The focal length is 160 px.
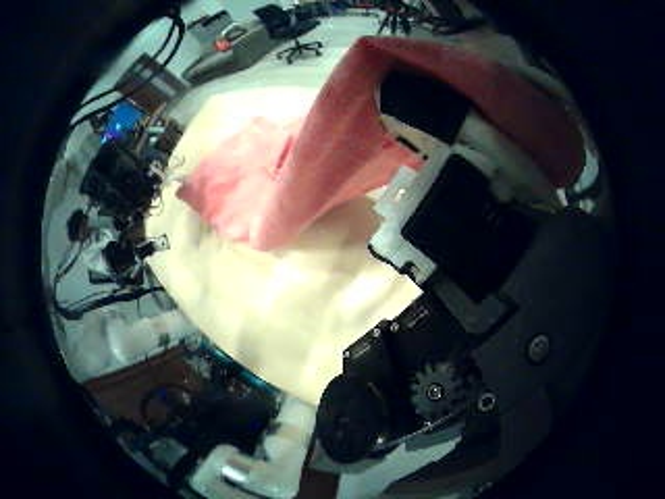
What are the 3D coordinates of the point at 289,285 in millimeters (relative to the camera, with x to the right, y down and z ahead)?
(-75, 82, 306)

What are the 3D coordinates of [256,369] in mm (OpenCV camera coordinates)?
(-179, 314, 310)

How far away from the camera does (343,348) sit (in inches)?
11.15

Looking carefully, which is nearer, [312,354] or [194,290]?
[312,354]

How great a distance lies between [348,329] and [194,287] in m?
0.424

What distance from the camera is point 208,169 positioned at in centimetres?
31.0

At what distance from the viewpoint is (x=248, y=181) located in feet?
1.004

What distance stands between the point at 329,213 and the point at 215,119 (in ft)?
1.859

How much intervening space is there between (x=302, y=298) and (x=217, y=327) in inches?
10.65

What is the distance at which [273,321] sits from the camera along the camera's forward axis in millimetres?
309

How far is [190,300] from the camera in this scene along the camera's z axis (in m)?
0.352

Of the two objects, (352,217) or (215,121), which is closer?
(352,217)

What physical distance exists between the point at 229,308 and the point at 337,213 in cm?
33.8

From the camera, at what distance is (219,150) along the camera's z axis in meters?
0.318

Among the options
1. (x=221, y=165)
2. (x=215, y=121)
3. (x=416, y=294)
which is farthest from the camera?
(x=215, y=121)

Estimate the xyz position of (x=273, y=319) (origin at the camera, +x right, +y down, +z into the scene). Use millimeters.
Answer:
(-116, 159, 309)

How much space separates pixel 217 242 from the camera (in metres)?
0.340

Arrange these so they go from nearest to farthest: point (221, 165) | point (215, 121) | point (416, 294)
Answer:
point (416, 294)
point (221, 165)
point (215, 121)

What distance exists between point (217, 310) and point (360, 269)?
1.215ft

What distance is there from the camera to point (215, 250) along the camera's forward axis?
0.341 meters

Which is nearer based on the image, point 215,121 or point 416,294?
point 416,294

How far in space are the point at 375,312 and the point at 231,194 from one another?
15.38 inches

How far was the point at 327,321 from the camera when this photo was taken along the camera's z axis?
0.291 metres
